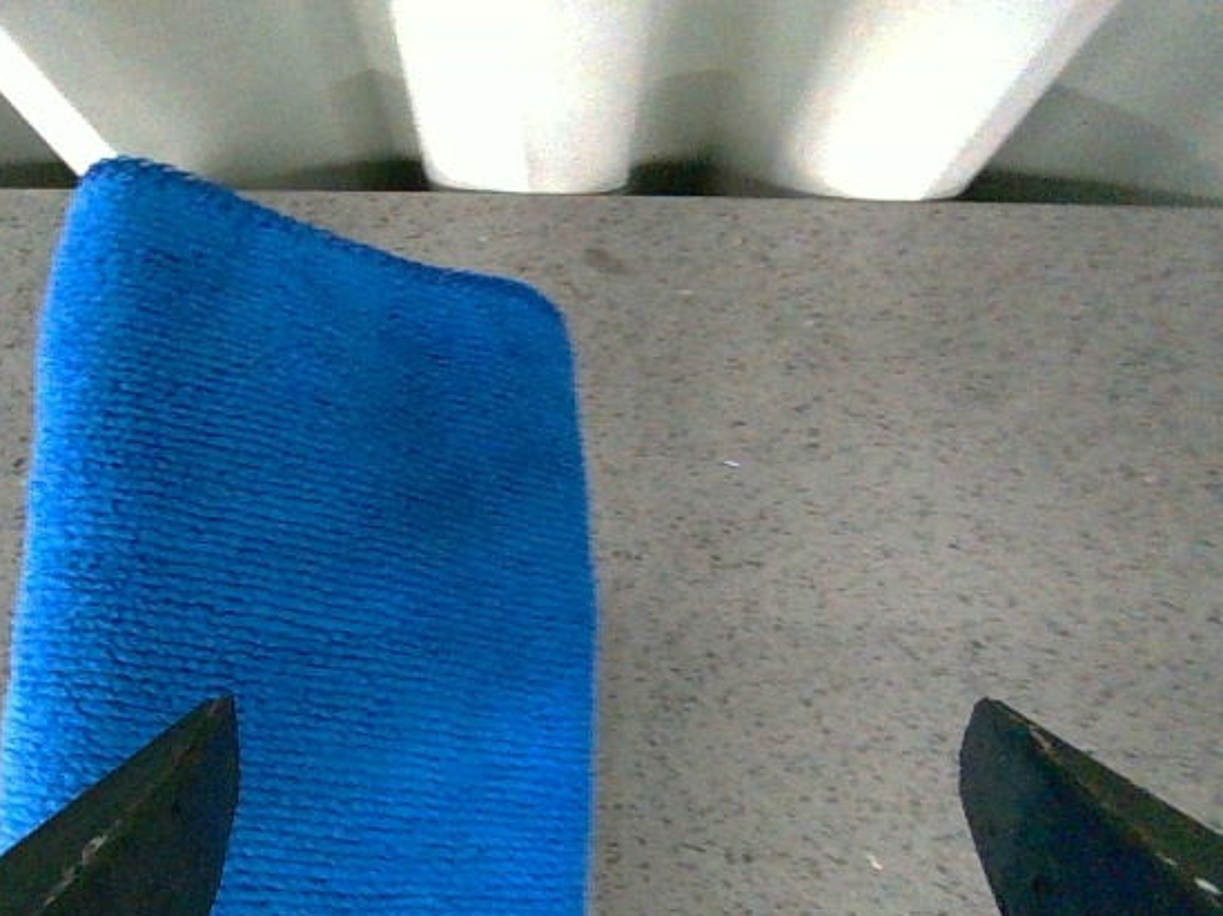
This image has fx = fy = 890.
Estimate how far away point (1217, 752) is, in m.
0.289
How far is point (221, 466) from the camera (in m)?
0.153
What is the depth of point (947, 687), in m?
0.296
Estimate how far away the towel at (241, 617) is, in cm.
16.4
